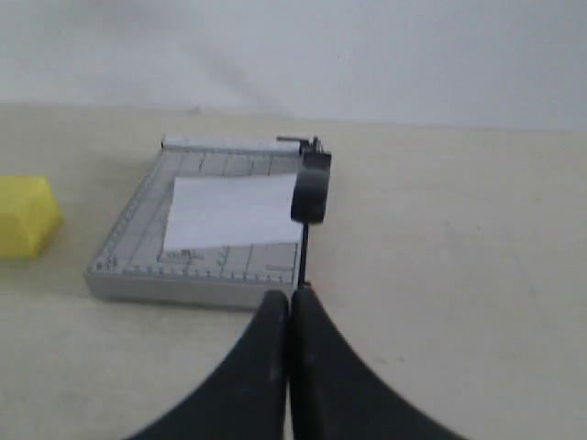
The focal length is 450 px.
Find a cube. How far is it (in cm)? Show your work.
Position in the image: (31, 217)
Edge pixels: (31, 176), (31, 257)
Size in the image = 257 - 176 = 81 px
Physical size ≈ 8.1 cm
Depth = focal length × physical size / size in the image = 450 × 8.1 / 81 = 45.0 cm
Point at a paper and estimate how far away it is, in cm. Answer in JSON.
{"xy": [216, 211], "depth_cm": 44.3}
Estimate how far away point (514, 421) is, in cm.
31.9
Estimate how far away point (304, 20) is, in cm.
57.8
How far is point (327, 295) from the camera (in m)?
0.41
